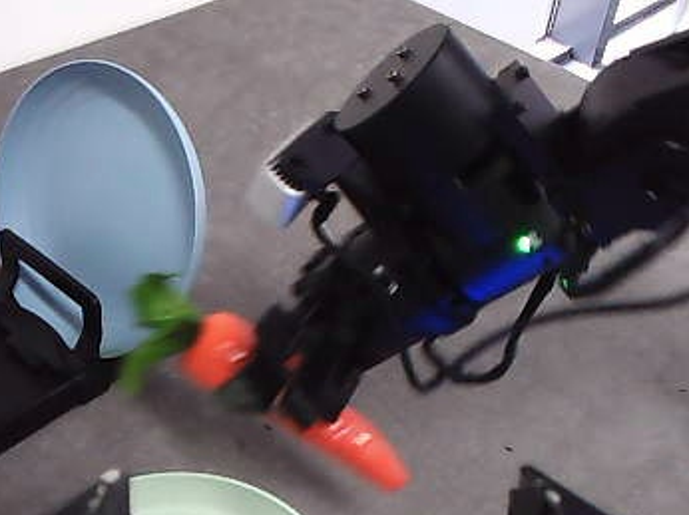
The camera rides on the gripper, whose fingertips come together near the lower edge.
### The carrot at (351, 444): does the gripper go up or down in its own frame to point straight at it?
Down.

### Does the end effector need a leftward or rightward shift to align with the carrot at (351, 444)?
Right.

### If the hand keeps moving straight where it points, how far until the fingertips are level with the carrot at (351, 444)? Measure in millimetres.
357 mm.

